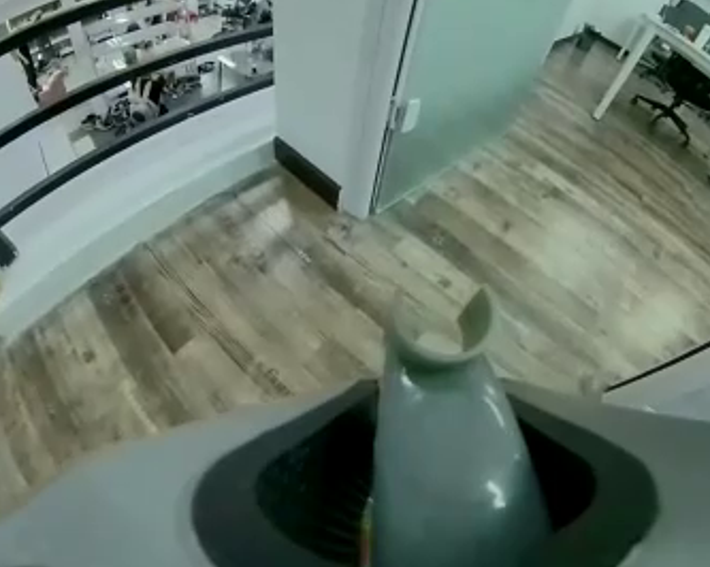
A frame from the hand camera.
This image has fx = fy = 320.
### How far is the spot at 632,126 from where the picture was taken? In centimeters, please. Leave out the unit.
176

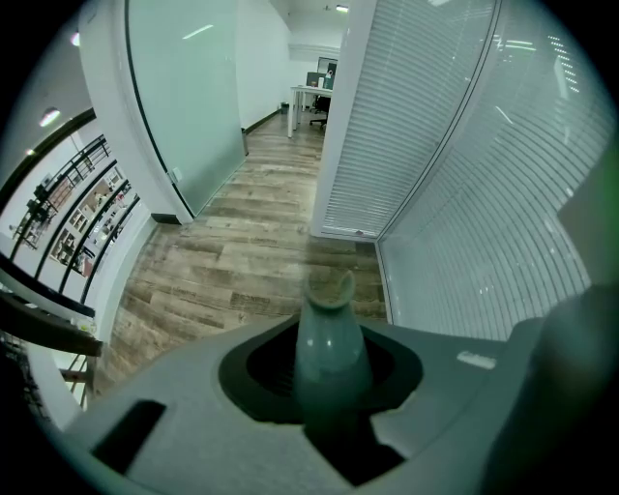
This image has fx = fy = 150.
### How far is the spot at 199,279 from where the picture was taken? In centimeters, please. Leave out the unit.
73

